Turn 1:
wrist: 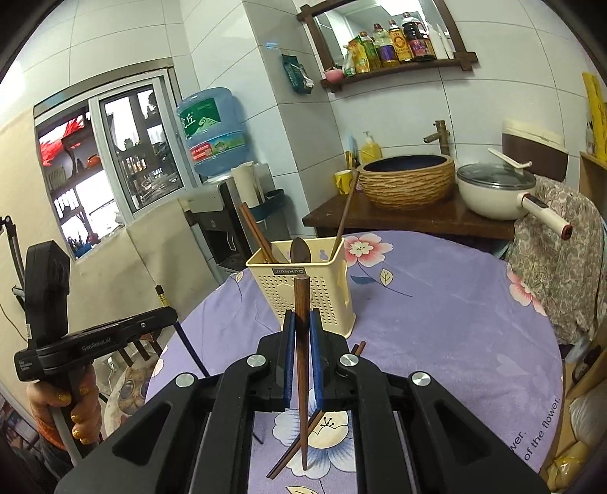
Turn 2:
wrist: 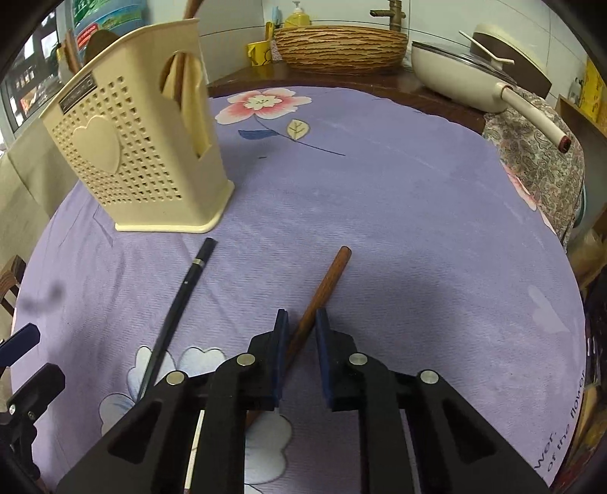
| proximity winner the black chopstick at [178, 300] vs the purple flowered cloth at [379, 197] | The black chopstick |
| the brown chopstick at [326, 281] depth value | 13.6 cm |
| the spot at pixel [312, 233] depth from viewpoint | 16.2 cm |
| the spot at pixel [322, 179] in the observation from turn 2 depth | 19.5 cm |
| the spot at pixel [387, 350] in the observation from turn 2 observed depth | 11.1 cm |
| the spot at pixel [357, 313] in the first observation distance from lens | 40.6 cm |
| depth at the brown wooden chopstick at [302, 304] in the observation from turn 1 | 11.7 cm |
